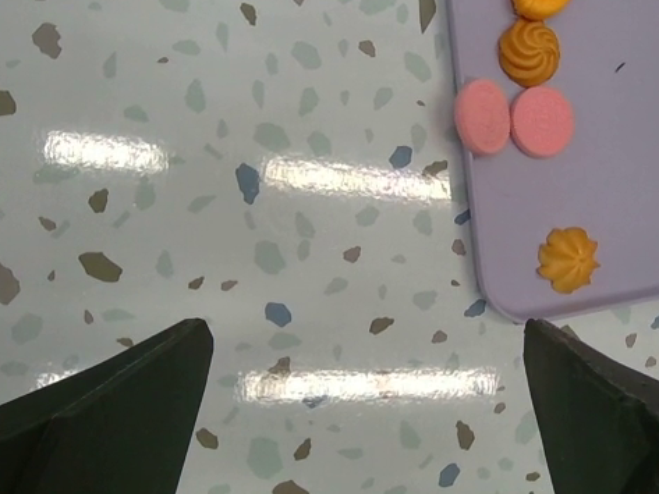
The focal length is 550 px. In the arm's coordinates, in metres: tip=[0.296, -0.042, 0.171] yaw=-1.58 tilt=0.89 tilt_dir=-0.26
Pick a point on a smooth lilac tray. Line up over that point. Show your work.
Smooth lilac tray: pixel (651, 171)
Spot straight below the gripper: (290, 287)
Offset right in the picture: about 0.247 m
Offset up in the picture: about 0.076 m
Picture right, in the arm's axes = (cos(yaw), sin(yaw)) = (cos(-1.58), sin(-1.58)) = (-0.009, -1.000)
Picture up, in the arm's axes = (-sin(yaw), cos(yaw)) = (1.000, -0.009)
Move = offset right * picture right + offset up * picture up = 0.247 * (-0.009, -1.000) + 0.076 * (1.000, -0.009) = (0.074, -0.248) m
Target = tip + move = (0.296, -0.042) + (0.074, -0.248) = (0.370, -0.290) m
Distance to move = sqrt(0.074^2 + (-0.248)^2) = 0.259 m
Lined up already (within 0.02 m)? 0.259 >= 0.02, so no
